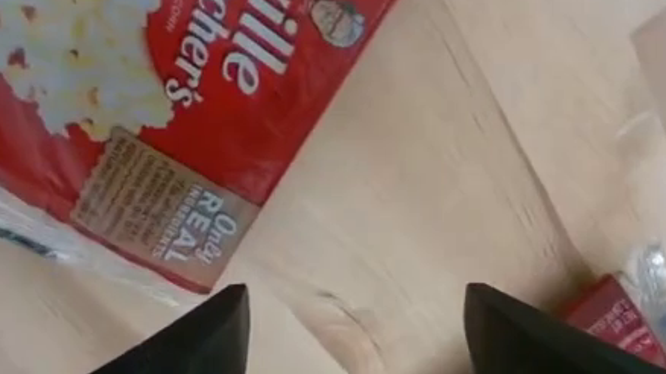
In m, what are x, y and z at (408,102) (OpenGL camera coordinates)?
(0.022, 0.024, -0.146)

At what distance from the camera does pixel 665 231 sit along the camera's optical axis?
0.184 m

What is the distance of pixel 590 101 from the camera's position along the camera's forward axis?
0.161 m

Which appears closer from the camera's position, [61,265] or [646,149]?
[61,265]

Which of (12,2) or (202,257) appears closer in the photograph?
(12,2)

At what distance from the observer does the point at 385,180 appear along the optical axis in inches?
5.93

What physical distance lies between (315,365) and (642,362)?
110 mm

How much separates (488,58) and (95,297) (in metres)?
0.134

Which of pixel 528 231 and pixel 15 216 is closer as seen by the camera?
pixel 15 216

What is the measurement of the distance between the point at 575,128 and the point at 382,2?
0.082 m

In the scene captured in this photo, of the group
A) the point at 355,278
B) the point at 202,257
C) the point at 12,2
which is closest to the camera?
the point at 12,2

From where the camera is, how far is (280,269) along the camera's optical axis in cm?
15.0

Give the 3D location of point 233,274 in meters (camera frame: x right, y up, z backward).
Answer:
(-0.030, -0.026, -0.146)

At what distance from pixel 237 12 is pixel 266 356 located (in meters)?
0.104

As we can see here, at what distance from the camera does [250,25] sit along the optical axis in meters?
0.116

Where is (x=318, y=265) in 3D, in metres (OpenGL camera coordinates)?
(-0.005, -0.024, -0.153)

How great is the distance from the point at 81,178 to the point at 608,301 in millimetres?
171

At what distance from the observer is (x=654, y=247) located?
0.607 ft

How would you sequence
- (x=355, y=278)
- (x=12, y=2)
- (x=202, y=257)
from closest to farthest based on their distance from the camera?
(x=12, y=2) < (x=202, y=257) < (x=355, y=278)

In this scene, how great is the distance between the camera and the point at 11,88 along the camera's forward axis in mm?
110

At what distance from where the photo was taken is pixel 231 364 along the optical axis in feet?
0.285

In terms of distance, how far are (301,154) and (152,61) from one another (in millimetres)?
47

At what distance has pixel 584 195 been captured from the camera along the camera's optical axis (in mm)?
171
